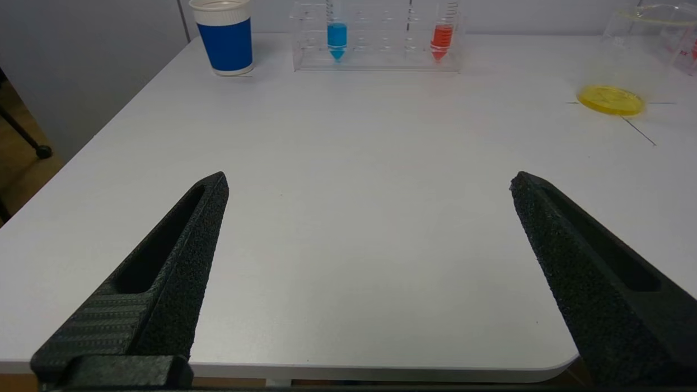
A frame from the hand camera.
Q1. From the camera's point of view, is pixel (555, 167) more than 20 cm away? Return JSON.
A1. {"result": true}

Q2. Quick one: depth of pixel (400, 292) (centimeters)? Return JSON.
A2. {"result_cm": 24.6}

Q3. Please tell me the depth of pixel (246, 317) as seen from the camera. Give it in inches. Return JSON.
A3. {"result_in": 9.1}

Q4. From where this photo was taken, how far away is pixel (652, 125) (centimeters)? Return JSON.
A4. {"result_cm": 41.5}

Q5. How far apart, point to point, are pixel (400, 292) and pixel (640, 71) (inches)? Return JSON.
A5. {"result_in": 16.2}

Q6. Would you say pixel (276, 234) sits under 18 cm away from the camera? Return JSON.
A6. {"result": false}

